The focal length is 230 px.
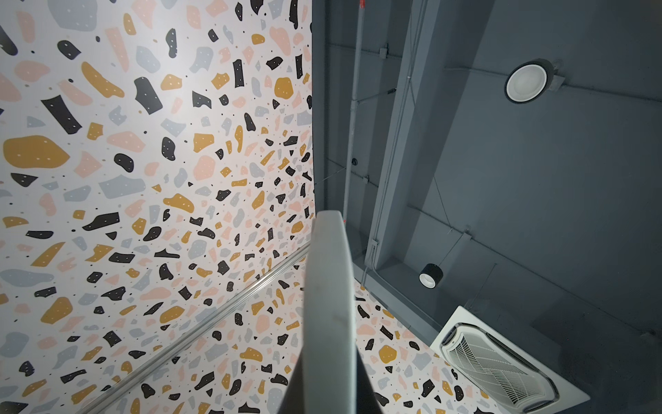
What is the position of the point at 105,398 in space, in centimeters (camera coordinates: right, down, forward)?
(-63.3, 49.0, 66.0)

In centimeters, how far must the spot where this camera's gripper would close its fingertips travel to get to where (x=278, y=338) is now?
83.6

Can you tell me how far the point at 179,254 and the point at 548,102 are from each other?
2.602 metres

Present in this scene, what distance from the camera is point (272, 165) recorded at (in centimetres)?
73.5

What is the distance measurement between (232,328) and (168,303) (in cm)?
24.1

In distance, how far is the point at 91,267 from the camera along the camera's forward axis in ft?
1.652

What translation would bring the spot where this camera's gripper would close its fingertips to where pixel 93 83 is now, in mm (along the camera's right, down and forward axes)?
(-385, -255, 287)

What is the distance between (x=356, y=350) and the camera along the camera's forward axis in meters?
0.077

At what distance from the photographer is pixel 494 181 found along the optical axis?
2.273 metres

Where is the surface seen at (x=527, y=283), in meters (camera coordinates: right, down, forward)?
(2.119, 0.676, 2.455)

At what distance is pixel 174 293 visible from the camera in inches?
26.96

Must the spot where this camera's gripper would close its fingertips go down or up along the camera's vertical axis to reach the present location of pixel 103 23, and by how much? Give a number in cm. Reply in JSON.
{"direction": "up", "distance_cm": 32.7}

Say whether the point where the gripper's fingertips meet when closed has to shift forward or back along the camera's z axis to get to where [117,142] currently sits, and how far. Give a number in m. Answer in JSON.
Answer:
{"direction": "forward", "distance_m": 0.344}

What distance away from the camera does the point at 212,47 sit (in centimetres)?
48.0

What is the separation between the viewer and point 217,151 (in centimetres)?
58.8

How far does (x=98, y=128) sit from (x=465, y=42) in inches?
100.79

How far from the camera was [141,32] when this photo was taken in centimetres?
39.4

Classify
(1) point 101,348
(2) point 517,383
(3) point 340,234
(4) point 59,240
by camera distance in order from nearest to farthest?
(3) point 340,234 → (4) point 59,240 → (1) point 101,348 → (2) point 517,383

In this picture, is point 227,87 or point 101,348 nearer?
point 227,87

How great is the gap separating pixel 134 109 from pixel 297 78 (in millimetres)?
402

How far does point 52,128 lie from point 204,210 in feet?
1.008

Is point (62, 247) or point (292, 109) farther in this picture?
point (292, 109)

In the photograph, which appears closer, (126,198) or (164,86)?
(164,86)

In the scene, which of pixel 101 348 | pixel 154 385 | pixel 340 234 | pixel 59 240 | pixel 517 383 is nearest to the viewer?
pixel 340 234

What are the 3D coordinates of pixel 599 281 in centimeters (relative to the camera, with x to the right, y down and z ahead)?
(241.8, 53.9, 205.1)

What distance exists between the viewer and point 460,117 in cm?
224.3

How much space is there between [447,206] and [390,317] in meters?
2.169
